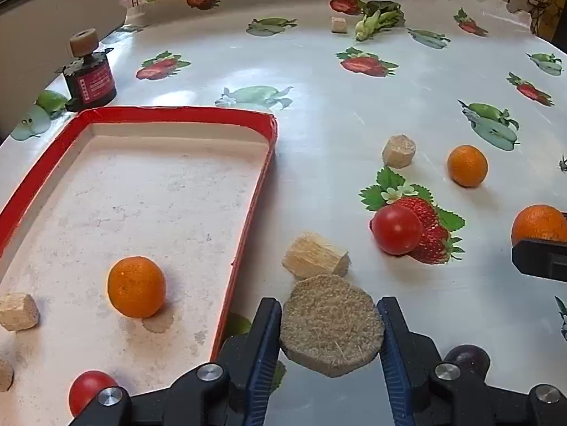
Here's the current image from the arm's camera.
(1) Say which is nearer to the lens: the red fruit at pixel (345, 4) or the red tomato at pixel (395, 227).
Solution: It looks like the red tomato is nearer.
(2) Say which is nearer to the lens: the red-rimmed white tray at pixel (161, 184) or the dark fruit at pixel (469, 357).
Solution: It looks like the dark fruit is nearer.
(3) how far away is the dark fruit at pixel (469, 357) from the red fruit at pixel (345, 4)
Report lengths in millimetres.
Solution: It's about 617 mm.
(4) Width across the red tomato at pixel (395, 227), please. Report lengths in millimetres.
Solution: Best guess: 31 mm.
